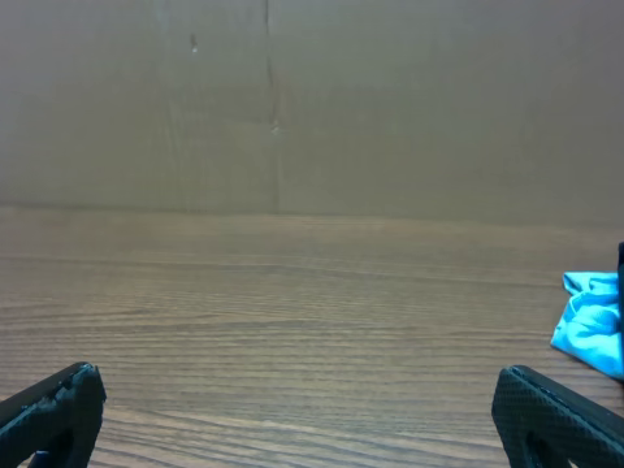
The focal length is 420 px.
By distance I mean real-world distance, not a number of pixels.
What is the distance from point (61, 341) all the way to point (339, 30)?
1.534 feet

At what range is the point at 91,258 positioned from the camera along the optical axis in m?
0.529

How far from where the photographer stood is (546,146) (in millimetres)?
561

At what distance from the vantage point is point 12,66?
58.9cm

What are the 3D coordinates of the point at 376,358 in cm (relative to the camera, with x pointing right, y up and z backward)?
(5.5, -10.7, -36.6)

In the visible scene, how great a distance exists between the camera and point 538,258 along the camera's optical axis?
52.0 centimetres

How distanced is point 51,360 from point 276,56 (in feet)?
1.416

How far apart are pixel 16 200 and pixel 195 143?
1.134ft

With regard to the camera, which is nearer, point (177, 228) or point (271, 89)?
point (271, 89)

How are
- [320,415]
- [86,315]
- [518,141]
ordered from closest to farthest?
1. [320,415]
2. [86,315]
3. [518,141]

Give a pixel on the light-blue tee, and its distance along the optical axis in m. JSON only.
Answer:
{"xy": [590, 323], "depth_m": 0.370}

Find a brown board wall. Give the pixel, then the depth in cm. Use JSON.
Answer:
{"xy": [274, 105], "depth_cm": 57.6}

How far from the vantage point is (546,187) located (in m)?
0.585

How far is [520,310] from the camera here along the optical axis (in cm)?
42.8

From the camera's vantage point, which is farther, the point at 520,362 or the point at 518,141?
the point at 518,141

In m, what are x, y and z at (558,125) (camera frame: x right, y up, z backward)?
(0.316, 0.139, -0.548)

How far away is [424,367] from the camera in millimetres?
357

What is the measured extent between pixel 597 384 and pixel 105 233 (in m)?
0.594

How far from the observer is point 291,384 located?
1.115 ft
